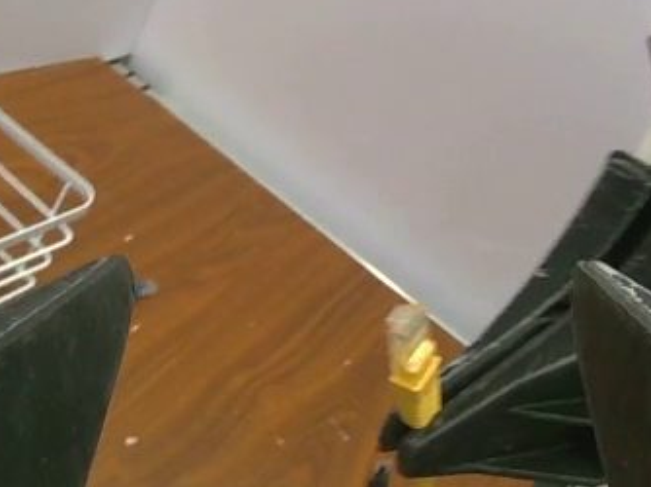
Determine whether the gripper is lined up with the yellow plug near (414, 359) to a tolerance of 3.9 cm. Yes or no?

No

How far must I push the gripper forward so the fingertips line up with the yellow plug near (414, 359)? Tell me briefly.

Something like 2.0 cm.

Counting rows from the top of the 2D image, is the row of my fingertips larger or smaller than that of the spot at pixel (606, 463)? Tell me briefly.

The row number is smaller for the fingertips.

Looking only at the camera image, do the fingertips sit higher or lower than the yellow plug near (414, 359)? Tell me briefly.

The fingertips are higher in the camera image.

